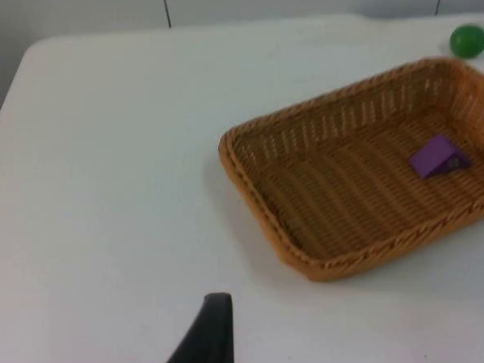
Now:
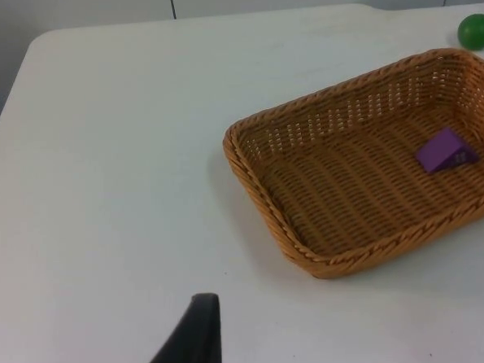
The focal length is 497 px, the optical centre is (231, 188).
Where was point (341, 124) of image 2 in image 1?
[335, 131]
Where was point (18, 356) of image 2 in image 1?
[12, 361]
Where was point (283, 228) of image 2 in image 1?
[278, 232]
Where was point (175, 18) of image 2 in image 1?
[170, 26]
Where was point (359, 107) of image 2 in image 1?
[353, 113]
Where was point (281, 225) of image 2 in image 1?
[276, 229]
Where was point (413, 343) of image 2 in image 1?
[408, 346]
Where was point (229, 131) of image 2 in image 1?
[224, 137]
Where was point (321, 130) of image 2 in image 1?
[316, 136]
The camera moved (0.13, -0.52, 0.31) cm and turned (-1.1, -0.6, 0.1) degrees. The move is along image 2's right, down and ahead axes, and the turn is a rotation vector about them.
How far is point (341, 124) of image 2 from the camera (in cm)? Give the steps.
In image 1: (335, 131)
Lens distortion: small
Corrected for the turn = (335, 131) rotated by (1.1, 0.6, -0.1) degrees = (341, 121)
Parallax in y = 121 - 124 = -3 px, too small to triangulate
Estimated depth ≈ 55.3 cm
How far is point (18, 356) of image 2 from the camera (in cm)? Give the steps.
In image 1: (12, 361)
Lens distortion: small
Corrected for the turn = (12, 361) rotated by (1.1, 0.6, -0.1) degrees = (20, 350)
Parallax in y = 350 - 356 = -6 px, too small to triangulate
Estimated depth ≈ 42.8 cm
